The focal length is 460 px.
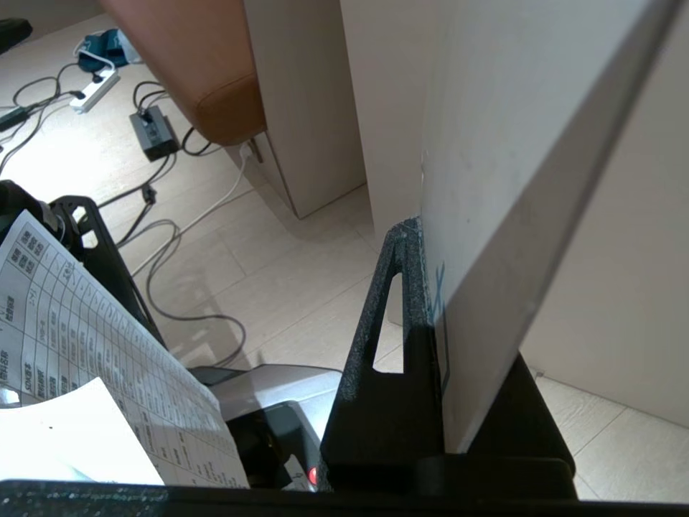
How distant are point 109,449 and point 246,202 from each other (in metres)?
1.212

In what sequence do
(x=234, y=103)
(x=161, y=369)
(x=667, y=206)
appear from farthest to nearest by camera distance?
(x=234, y=103) > (x=667, y=206) > (x=161, y=369)

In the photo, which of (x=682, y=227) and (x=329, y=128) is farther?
(x=329, y=128)

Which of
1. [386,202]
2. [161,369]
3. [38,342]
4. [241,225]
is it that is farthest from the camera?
[241,225]

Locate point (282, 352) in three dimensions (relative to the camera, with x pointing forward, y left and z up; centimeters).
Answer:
(109.3, 14.4, -21.6)

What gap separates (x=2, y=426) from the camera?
196 millimetres

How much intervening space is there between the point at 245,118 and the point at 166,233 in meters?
0.483

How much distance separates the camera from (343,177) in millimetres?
1318

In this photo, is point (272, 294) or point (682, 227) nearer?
point (682, 227)

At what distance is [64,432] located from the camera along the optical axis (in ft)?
0.666

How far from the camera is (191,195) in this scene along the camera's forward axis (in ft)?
4.713

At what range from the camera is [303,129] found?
3.722 feet

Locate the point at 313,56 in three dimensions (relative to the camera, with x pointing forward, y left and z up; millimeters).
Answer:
(1023, 67, 442)

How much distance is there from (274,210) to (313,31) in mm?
516

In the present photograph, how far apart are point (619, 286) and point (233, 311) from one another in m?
0.870

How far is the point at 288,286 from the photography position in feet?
3.923

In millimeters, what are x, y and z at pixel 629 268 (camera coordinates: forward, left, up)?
(576, -365, -13)

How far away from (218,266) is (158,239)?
22.5 centimetres

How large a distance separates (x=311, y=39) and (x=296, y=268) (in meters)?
0.544

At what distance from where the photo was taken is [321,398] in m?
0.743

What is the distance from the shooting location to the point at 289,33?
95.9cm

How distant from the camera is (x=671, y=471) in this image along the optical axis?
0.805m

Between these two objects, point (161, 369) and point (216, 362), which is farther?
point (216, 362)
